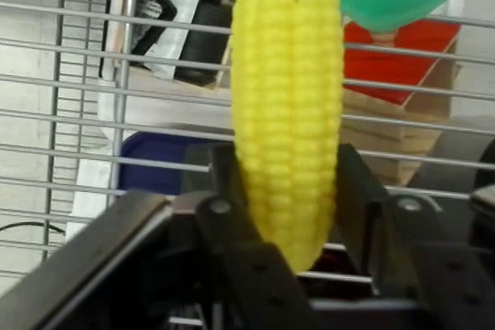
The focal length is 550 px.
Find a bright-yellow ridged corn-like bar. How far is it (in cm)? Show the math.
Pixel: (287, 18)
Edge pixels: (232, 110), (341, 112)
Apparent size = √((341 - 232)² + (112 - 110)²) = 109 px
Real size ≈ 3.1 cm
Distance = focal length × real size / apparent size = 550 × 3.1 / 109 = 15.6 cm
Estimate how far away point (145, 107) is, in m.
0.694
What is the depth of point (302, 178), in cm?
15.6
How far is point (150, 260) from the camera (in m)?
0.119
